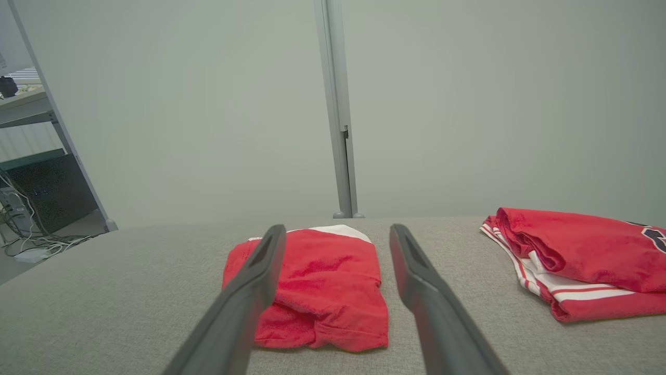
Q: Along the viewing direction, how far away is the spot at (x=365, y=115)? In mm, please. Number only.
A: 681
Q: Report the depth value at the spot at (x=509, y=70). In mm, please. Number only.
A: 570
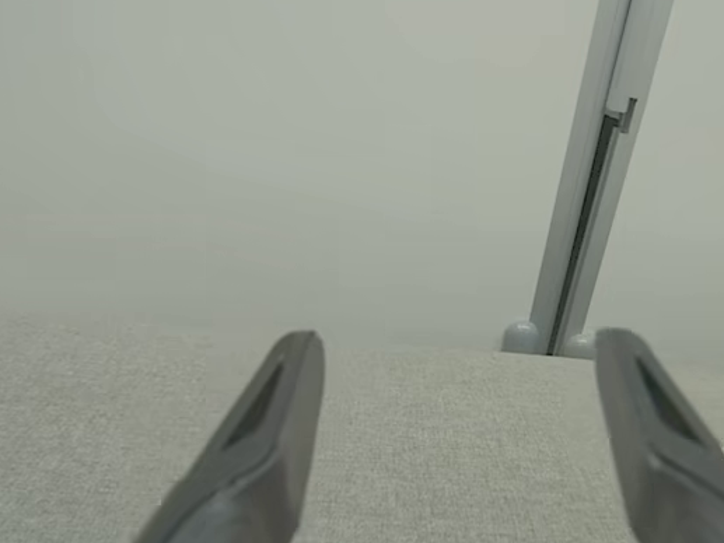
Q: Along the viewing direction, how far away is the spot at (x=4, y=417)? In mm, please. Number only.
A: 343
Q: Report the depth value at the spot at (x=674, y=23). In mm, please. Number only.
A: 624
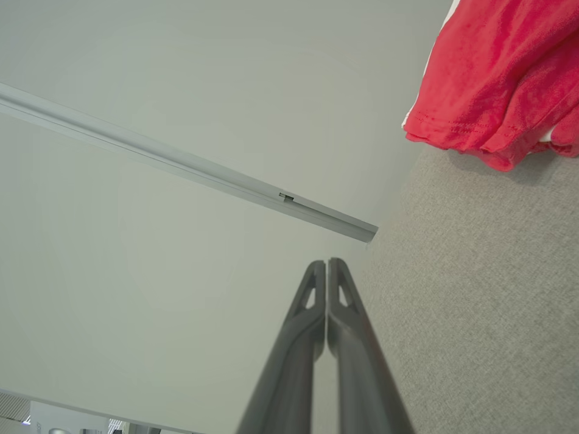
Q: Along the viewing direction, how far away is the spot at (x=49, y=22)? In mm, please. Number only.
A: 623
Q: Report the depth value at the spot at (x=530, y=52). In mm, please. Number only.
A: 160
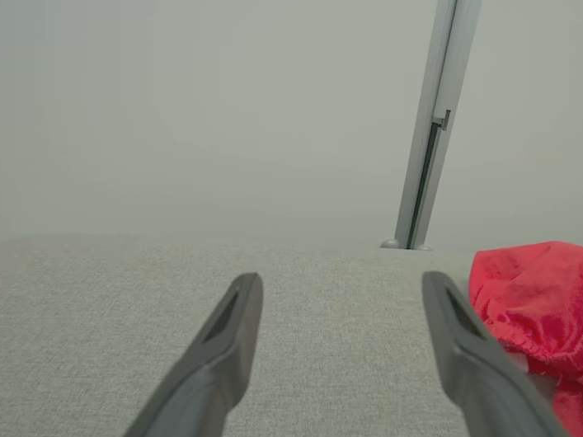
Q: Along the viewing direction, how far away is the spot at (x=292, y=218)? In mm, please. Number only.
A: 818
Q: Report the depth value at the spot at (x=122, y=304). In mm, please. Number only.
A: 345
